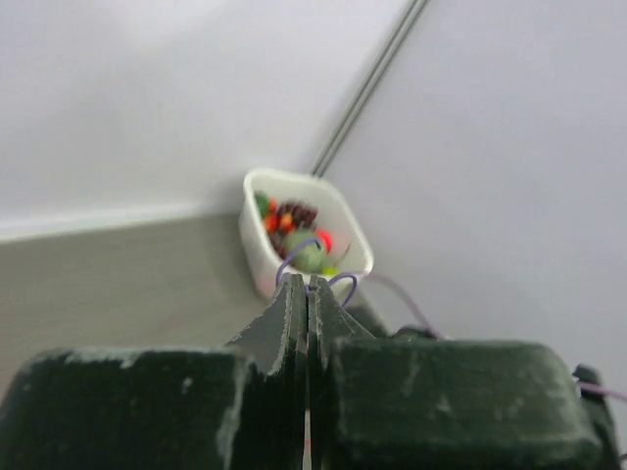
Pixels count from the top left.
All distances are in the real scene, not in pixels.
Report the point-to-point distance between the spot at x=550, y=346 and the spot at x=575, y=156. -> approximately 382 mm
More than 1000 mm between the camera and the spot at x=550, y=346? -> nope
Can you tell how far the spot at x=486, y=428 is from the camera? -> approximately 30 mm
Looking at this photo, what's the depth of the spot at x=575, y=156? -> approximately 703 mm
what is distance of the spot at x=243, y=47 to the camera -> approximately 731 mm
Say which is nearer to the lens: the spot at x=378, y=224 or the spot at x=320, y=44. -> the spot at x=320, y=44
What's the z-distance of the spot at x=150, y=282 from the camera? -> approximately 790 mm
How distant is the spot at x=243, y=47 from the spot at x=320, y=44? -> approximately 187 mm
